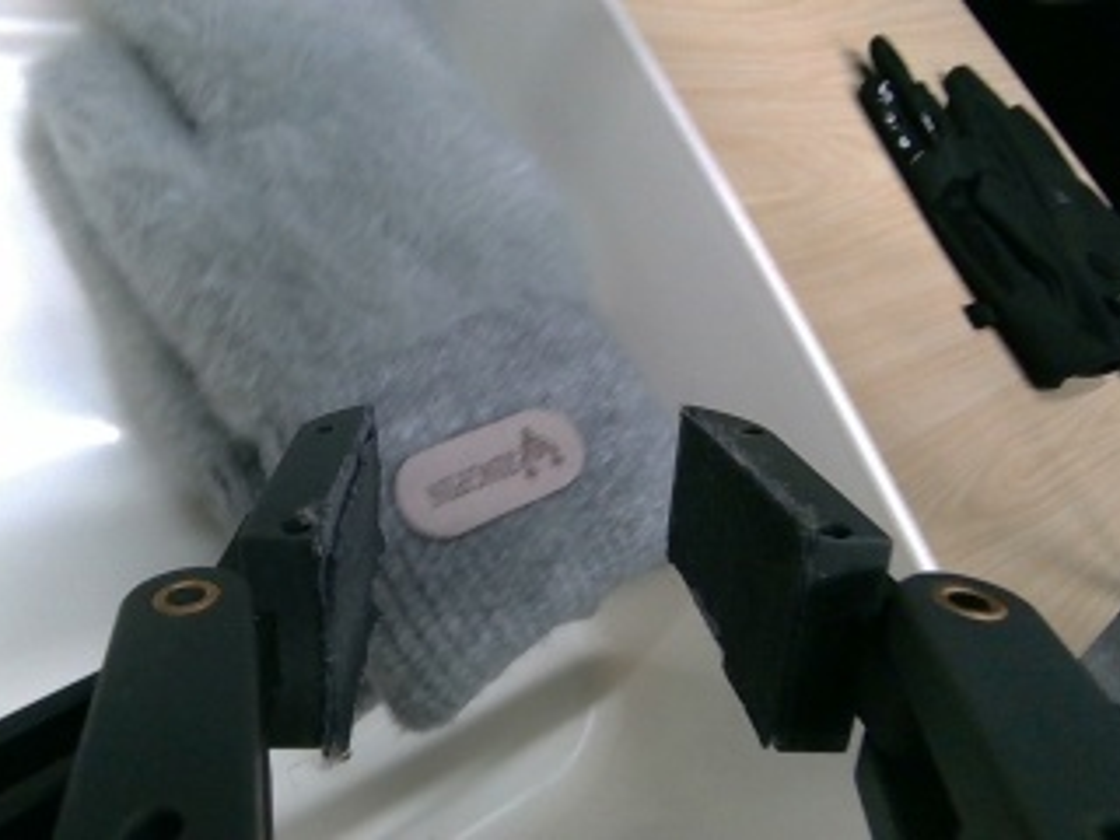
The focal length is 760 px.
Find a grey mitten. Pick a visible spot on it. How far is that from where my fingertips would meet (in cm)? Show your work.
Where the fingertips would meet: at (527, 470), depth ≈ 11.4 cm
Grey mitten: at (316, 204), depth ≈ 14.9 cm
Forward = object depth − fingertip depth = 14.9 − 11.4 = 3.5 cm
Right of the fingertips ≈ -3.8 cm
Down from the fingertips ≈ -5.0 cm
Straight-line distance = √(forward² + right² + down²) = √(3.5² + (-3.8)² + (-5.0)²) = 7.2 cm
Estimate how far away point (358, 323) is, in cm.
14.3
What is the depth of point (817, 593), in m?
0.07
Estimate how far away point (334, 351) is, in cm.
14.0
